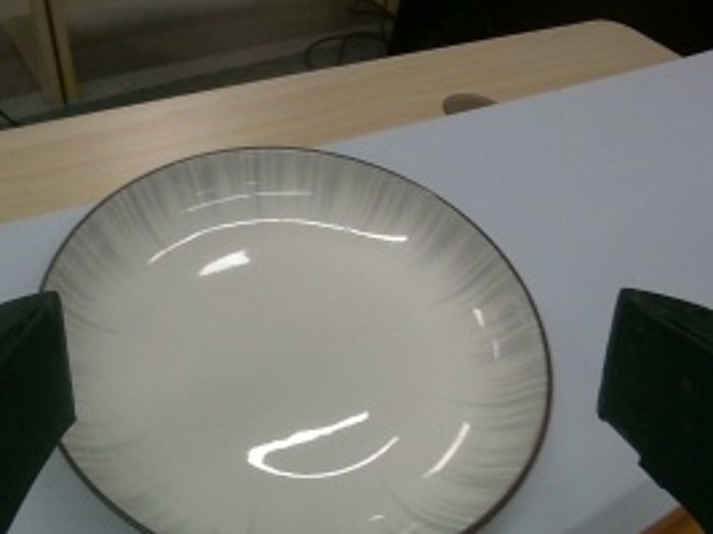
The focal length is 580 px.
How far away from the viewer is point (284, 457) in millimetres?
198

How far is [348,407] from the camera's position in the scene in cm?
21.8

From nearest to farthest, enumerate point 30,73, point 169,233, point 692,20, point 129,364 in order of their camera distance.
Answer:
point 129,364, point 169,233, point 692,20, point 30,73

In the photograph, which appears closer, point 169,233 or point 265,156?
point 169,233

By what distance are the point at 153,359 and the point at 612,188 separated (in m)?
0.274

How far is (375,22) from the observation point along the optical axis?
77.25 inches

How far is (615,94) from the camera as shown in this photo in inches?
16.94

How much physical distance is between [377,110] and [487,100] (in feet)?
0.292

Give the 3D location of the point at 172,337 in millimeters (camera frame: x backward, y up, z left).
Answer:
(-218, -28, 72)

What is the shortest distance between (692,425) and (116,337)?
0.183m

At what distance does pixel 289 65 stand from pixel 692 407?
1.737 metres

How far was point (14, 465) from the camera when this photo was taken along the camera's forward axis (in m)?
0.069

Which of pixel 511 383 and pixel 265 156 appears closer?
pixel 511 383

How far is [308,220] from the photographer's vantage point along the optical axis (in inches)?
10.54

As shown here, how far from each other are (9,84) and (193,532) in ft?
5.102

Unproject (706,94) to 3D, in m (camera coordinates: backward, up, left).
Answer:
(-0.455, 0.124, -0.249)

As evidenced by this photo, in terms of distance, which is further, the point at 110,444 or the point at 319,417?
the point at 319,417

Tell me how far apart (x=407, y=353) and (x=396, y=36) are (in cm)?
130.0

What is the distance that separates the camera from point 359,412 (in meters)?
0.217

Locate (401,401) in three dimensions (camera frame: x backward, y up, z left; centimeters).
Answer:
(-22.4, -5.1, -1.6)

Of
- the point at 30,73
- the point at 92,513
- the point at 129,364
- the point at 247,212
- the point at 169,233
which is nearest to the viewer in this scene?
the point at 92,513

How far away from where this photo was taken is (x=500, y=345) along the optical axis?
0.757 ft

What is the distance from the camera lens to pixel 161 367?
0.685 ft
